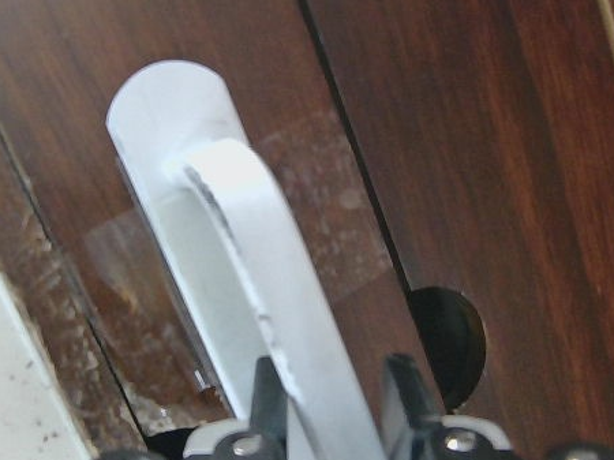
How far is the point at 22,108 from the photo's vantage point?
13.7 centimetres

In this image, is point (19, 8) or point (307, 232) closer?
point (19, 8)

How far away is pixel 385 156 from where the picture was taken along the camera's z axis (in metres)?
0.174

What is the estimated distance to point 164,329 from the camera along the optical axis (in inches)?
5.95

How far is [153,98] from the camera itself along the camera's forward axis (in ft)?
0.475

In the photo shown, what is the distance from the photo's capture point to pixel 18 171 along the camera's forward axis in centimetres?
13.8

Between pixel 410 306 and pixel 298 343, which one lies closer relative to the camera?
pixel 298 343

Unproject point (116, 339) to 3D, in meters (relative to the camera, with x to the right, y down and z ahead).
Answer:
(-0.044, 0.025, 0.147)

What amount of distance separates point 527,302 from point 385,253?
0.053m

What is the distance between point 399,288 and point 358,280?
0.043 ft

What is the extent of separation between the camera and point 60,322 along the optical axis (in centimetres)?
14.3

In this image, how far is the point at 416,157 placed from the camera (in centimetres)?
17.8

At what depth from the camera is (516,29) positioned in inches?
7.38

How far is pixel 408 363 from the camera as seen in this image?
145 mm

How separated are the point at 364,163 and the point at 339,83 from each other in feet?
0.072

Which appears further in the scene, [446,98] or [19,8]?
[446,98]

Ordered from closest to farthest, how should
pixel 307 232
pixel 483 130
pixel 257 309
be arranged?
pixel 257 309 → pixel 307 232 → pixel 483 130

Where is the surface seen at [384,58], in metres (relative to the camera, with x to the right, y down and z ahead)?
(0.021, -0.046, 0.172)

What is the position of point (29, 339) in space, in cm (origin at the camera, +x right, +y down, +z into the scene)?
(-6.3, 2.5, 14.4)

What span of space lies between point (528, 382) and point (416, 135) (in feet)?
0.277

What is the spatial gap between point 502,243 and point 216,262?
0.089m

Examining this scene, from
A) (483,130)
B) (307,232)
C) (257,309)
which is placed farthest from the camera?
(483,130)

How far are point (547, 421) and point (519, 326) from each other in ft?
0.108
